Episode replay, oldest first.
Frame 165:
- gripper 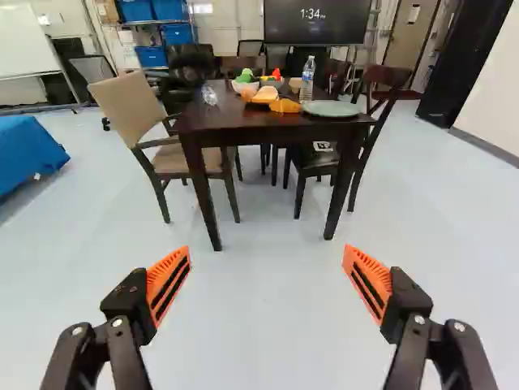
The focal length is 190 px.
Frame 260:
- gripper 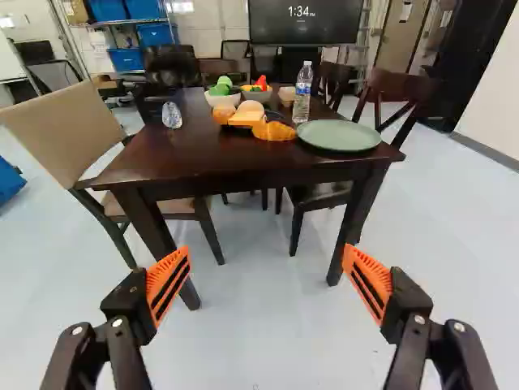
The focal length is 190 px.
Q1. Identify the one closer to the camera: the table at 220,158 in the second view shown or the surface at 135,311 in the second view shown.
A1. The surface at 135,311 in the second view shown sits closer.

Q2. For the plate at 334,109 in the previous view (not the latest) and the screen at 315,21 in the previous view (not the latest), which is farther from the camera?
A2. The screen, by depth.

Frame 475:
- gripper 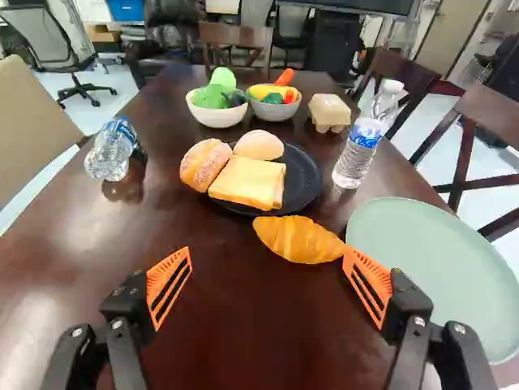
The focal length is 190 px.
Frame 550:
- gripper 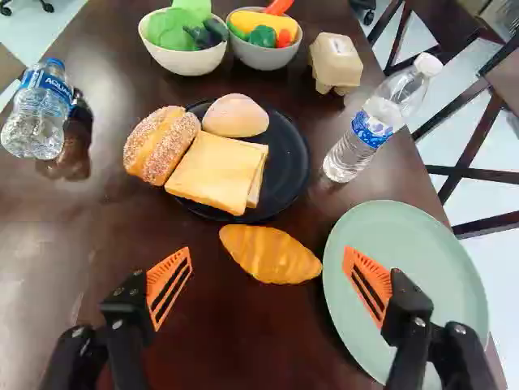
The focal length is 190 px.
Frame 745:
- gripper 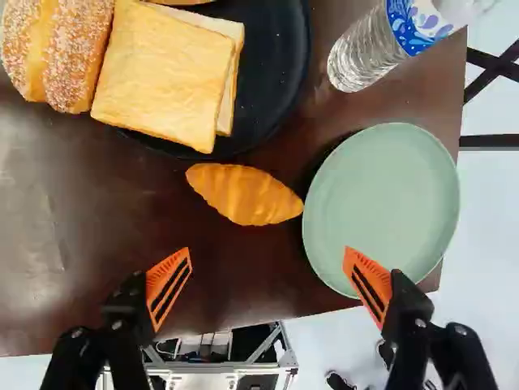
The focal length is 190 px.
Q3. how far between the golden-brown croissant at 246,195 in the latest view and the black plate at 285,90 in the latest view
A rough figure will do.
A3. 132 mm or so.

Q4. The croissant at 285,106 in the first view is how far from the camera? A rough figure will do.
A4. Somewhere near 801 mm.

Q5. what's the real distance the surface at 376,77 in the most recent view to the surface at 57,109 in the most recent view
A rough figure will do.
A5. They're about 305 mm apart.

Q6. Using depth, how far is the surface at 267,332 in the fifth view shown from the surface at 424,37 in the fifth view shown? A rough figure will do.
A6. Straight line: 896 mm.

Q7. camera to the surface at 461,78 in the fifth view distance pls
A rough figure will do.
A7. The depth is 271 mm.

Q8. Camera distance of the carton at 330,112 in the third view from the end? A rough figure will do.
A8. Its depth is about 517 mm.

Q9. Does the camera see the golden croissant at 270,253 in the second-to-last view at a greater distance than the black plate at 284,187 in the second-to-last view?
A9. No.

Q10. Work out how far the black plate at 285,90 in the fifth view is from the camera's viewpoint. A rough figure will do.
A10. Roughly 224 mm from the viewpoint.

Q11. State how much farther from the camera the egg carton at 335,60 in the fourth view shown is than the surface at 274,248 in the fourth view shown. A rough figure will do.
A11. The egg carton at 335,60 in the fourth view shown is farther by 150 mm.

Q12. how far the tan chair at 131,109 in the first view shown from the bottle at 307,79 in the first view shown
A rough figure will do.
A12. Approximately 852 mm.

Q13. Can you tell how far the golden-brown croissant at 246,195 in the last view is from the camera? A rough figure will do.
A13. Around 207 mm.

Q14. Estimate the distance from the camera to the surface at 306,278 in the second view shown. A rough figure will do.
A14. 1012 mm or so.

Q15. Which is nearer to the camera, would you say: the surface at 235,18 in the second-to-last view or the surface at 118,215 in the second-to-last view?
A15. The surface at 118,215 in the second-to-last view is closer.

